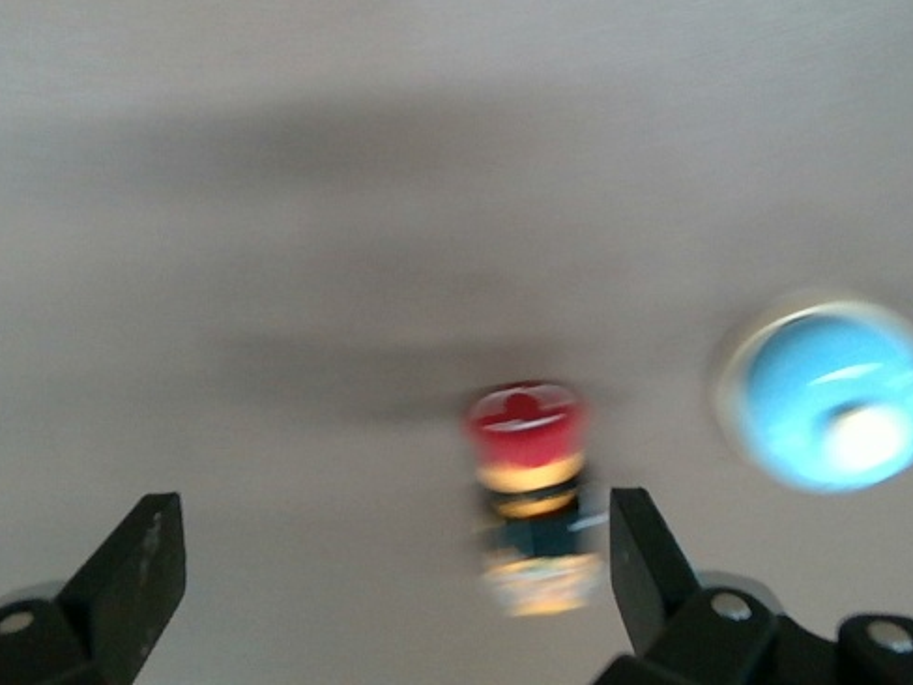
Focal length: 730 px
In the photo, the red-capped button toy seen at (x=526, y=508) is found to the right of the gripper.
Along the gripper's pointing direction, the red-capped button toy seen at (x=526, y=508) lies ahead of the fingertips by 82 mm.
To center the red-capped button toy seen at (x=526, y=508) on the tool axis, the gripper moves 40 mm right and 43 mm down.
